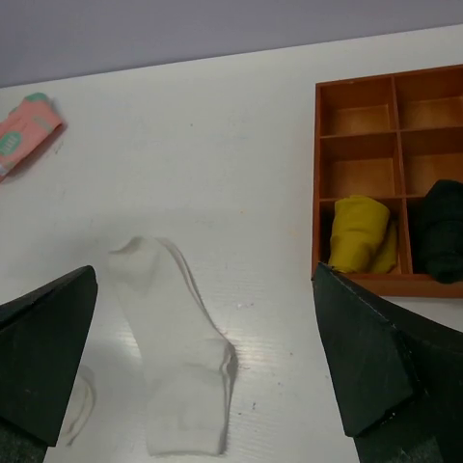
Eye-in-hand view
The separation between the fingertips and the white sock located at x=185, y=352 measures 29.2 cm.
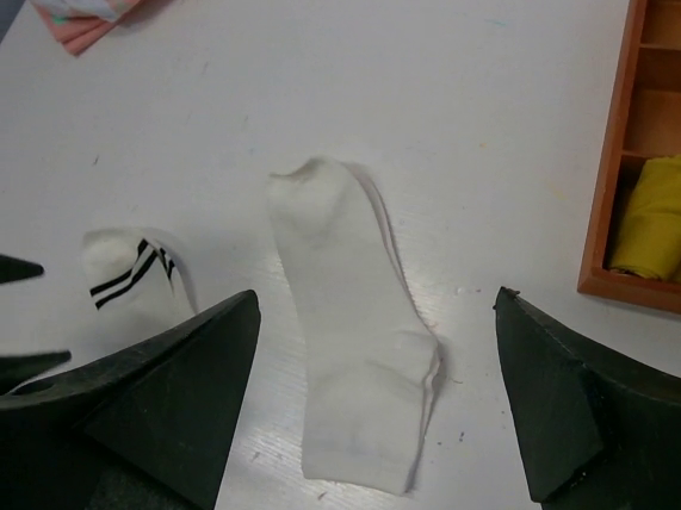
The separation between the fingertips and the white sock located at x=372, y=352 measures 21.1 cm.
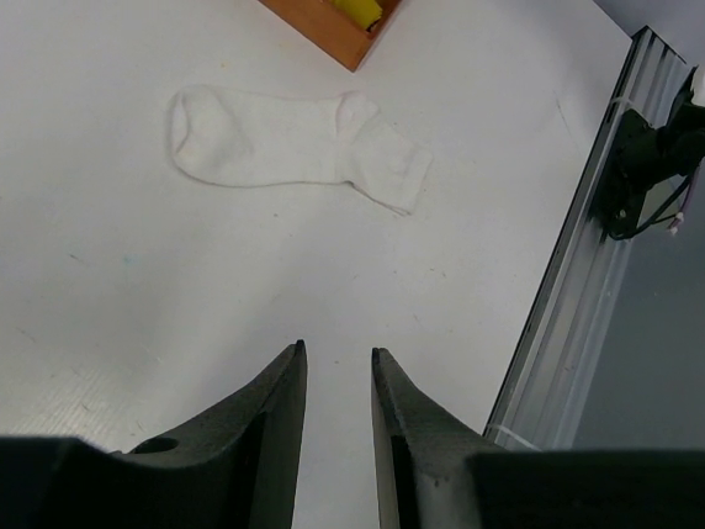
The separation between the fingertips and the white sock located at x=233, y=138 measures 33.5 cm.
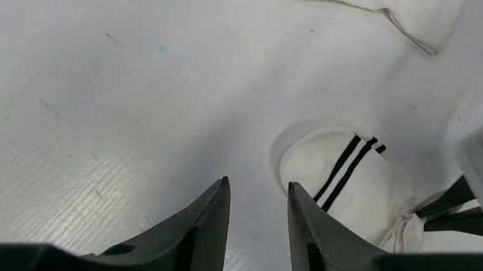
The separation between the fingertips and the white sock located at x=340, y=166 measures 15.5 cm.
